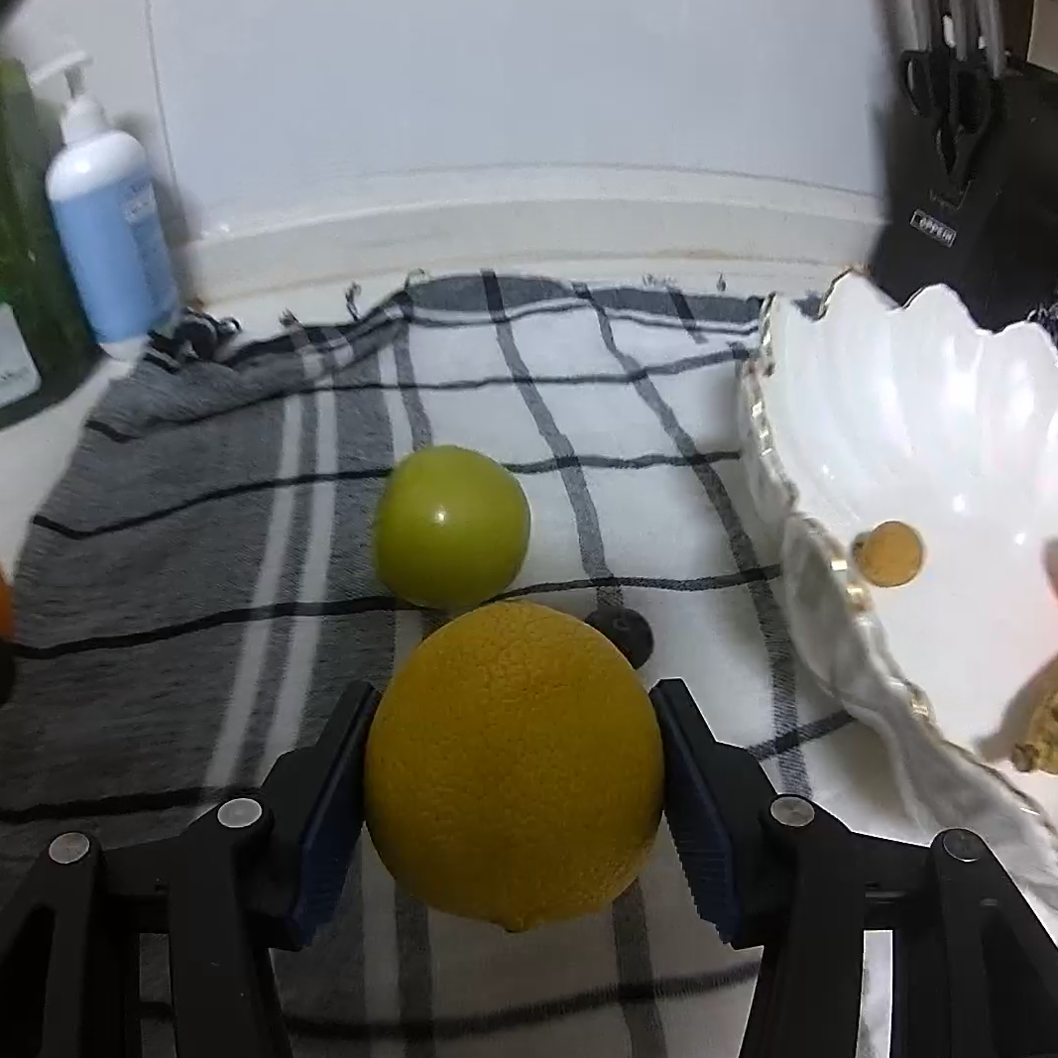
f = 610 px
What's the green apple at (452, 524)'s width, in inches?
1.7in.
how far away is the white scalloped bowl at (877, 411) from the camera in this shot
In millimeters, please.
226mm.
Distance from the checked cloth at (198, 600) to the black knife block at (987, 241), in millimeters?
496mm.
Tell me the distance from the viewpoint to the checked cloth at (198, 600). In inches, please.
7.4in.
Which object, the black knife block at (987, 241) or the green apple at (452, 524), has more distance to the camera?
The black knife block.
